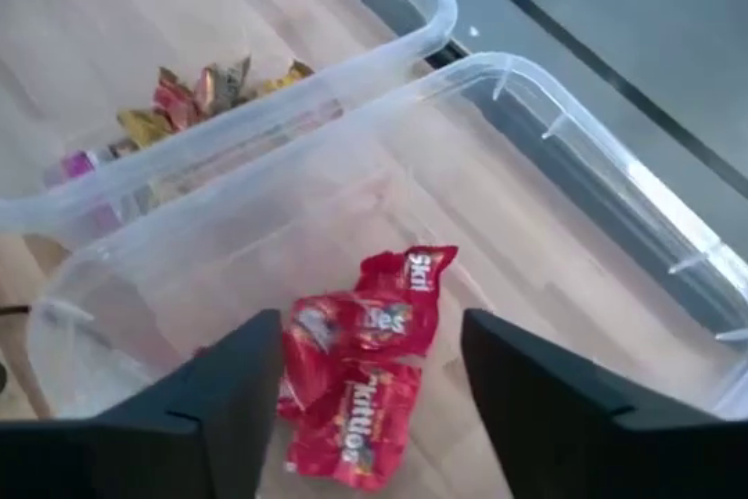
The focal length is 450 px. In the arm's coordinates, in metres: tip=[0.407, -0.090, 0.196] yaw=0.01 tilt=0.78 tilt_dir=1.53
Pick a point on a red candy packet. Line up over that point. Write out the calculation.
Red candy packet: at (349, 438)
Spot straight below the gripper: (335, 404)
Offset right in the image ≈ 0.009 m
Offset up in the image ≈ -0.019 m
Image right, in the arm's axes = (cos(yaw), sin(yaw)) = (cos(0.01), sin(0.01)) = (1.000, 0.010)
Image up, in the arm's axes = (-sin(yaw), cos(yaw)) = (-0.010, 1.000)
Move = offset right × image right + offset up × image up = 0.009 × (1.000, 0.010) + (-0.019) × (-0.010, 1.000) = (0.009, -0.019) m
Target = tip + move = (0.407, -0.090) + (0.009, -0.019) = (0.416, -0.109) m
Length of the move = √(0.009² + (-0.019)²) = 0.021 m
Already lined up (within 0.02 m)? 0.021 ≥ 0.02, so no
